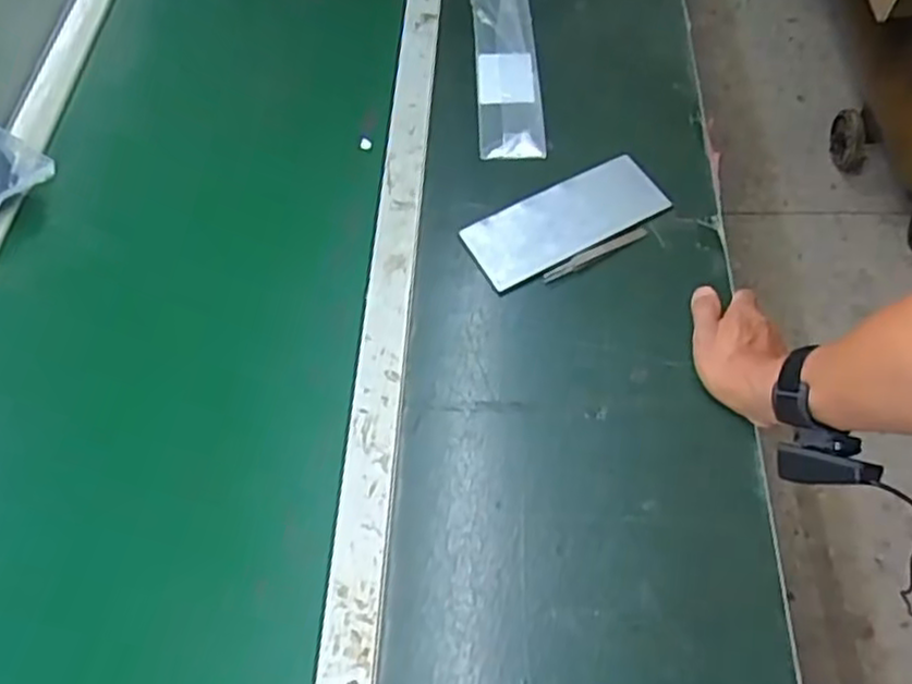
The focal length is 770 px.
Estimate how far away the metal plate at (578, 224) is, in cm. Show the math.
Endpoints: (476, 263), (651, 178)
Real size ≈ 19.3 cm
Size in pixels = √((651 - 476)² + (263 - 178)²) = 195 px
Distance = focal length · real size / size in pixels = 770 · 19.3 / 195 = 76.2 cm
